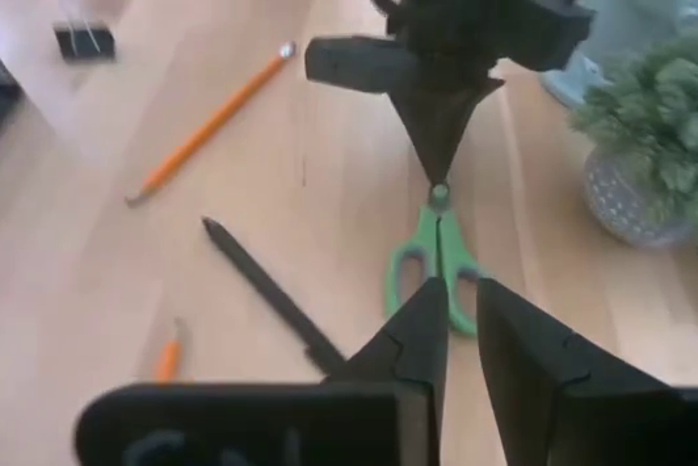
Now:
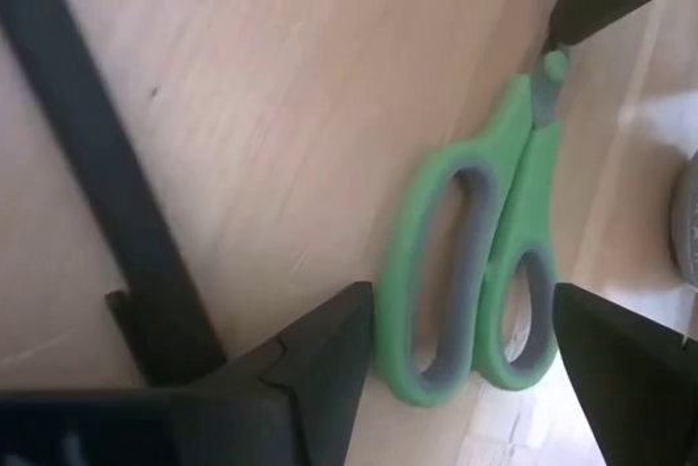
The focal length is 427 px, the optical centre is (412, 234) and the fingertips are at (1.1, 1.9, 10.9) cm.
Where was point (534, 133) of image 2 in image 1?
[440, 221]
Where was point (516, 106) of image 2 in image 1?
[422, 217]
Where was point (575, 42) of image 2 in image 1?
[444, 176]
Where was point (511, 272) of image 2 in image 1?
[455, 281]
